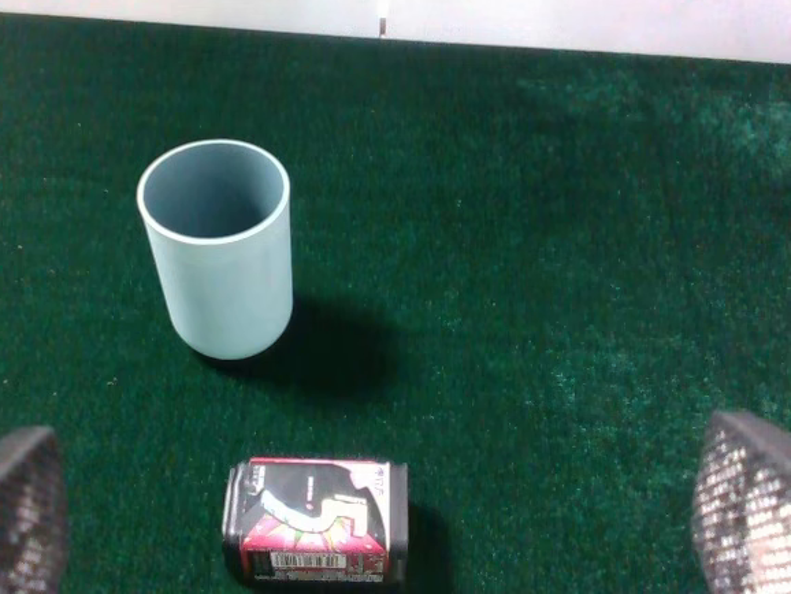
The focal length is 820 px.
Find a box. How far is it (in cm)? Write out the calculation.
Location: (316, 519)
Opposite edges: (223, 521), (408, 521)
Size in pixels = 408 - 223 = 185 px
True size ~ 7.8 cm
Distance from the camera = focal length * true size / size in pixels = 820 * 7.8 / 185 = 34.6 cm
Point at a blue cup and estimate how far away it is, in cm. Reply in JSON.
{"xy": [216, 244], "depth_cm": 36.9}
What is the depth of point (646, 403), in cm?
43.5
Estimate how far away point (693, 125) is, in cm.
58.9
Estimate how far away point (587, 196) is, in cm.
54.0
